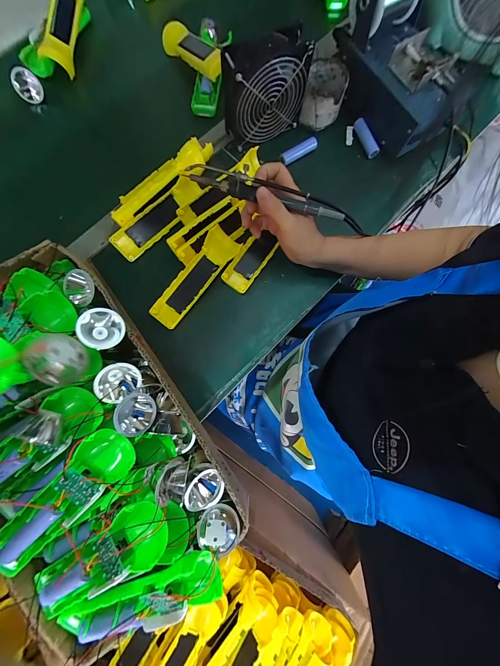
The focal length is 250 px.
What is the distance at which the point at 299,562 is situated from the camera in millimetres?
517

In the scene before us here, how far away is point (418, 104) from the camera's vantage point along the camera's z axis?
37.4 cm

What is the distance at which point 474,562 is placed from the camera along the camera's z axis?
0.393 feet

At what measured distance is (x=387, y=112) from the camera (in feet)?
1.279

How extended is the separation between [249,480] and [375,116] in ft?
2.855

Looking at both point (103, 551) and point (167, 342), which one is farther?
point (167, 342)

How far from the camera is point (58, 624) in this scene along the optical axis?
24.9cm

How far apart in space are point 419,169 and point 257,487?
0.835m

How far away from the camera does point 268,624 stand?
1.316 feet

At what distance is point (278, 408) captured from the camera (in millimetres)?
467

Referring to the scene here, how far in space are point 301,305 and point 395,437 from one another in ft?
0.816

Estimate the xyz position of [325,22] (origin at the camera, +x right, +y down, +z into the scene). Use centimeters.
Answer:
(15.6, -64.7, 52.9)

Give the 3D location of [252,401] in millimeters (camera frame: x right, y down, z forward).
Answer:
(5, 131, 491)

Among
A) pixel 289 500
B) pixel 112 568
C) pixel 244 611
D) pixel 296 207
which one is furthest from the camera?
pixel 289 500

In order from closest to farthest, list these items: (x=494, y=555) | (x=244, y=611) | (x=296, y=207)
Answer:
(x=494, y=555) < (x=296, y=207) < (x=244, y=611)

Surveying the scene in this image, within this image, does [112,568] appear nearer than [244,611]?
Yes

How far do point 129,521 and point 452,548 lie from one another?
251 mm

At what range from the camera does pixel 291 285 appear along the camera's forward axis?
0.398m

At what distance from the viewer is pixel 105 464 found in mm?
261

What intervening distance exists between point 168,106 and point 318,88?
0.332 meters

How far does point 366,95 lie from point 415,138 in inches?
3.99

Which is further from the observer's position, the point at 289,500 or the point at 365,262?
the point at 289,500

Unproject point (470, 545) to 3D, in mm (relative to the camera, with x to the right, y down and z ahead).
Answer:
(107, 103, 124)
